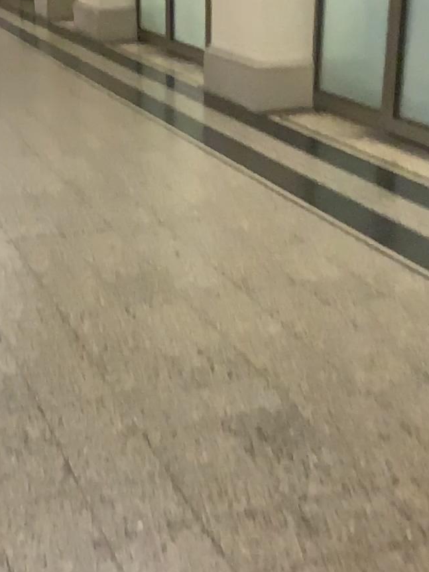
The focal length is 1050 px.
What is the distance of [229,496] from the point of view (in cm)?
227

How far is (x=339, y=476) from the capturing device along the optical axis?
2.36 m

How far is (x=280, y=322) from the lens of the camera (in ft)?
10.6

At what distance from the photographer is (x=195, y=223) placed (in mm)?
4186

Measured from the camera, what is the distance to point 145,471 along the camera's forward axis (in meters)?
2.36

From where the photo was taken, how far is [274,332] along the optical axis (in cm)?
314

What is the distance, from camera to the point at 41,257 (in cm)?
374

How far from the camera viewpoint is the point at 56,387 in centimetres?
275
